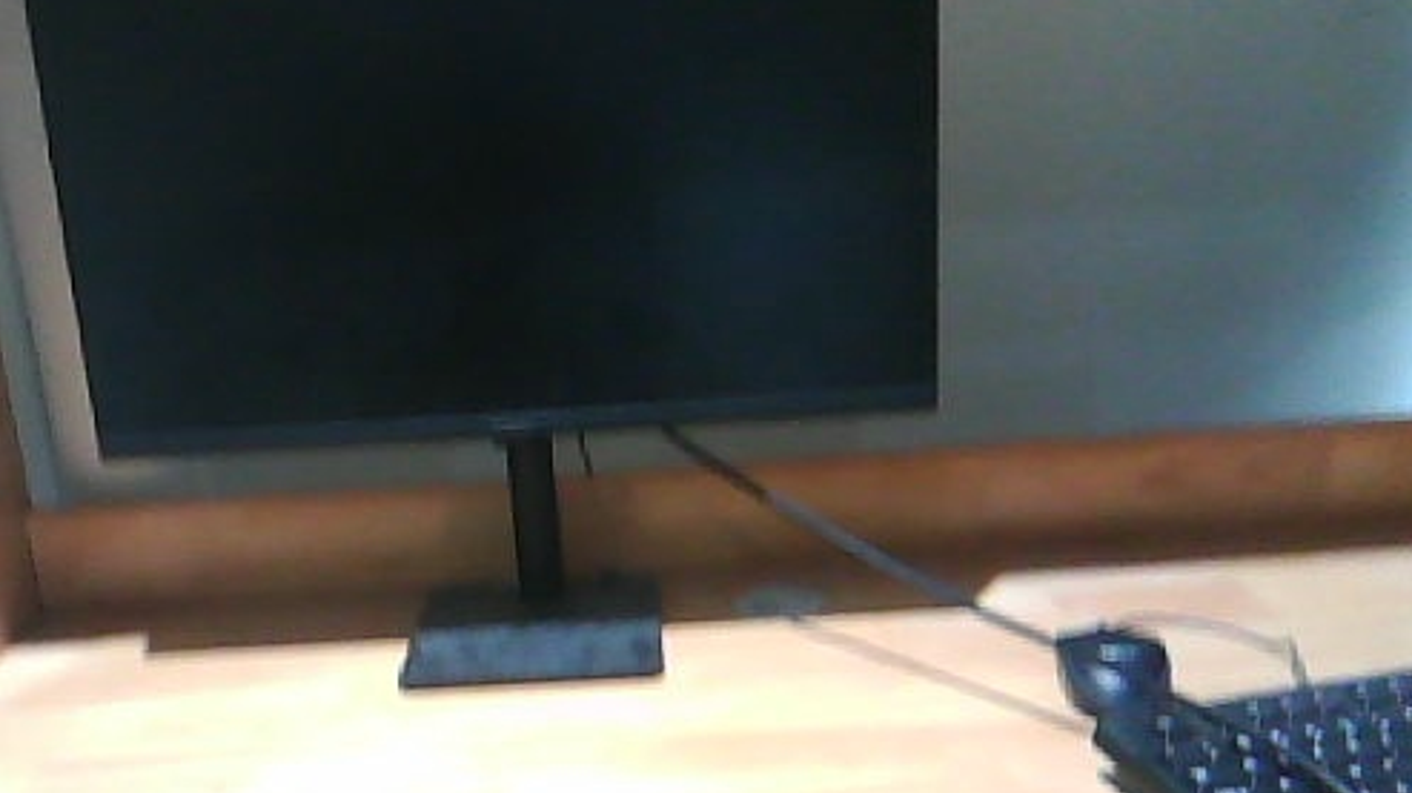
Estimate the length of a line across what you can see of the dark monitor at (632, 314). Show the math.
True size ≈ 53.2 cm
Edge pixels: (75, 314), (937, 314)
Apparent size = 937 - 75 = 862 px
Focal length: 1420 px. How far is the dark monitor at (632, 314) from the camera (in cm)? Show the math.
Distance from the camera = focal length × true size / apparent size = 1420 × 53.2 / 862 = 87.6 cm
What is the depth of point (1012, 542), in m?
1.091
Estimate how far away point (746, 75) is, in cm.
84.7
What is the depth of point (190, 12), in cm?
83.2
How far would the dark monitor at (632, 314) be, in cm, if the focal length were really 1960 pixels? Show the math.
Distance from the camera = focal length × true size / apparent size = 1960 × 53.2 / 862 = 121.0 cm
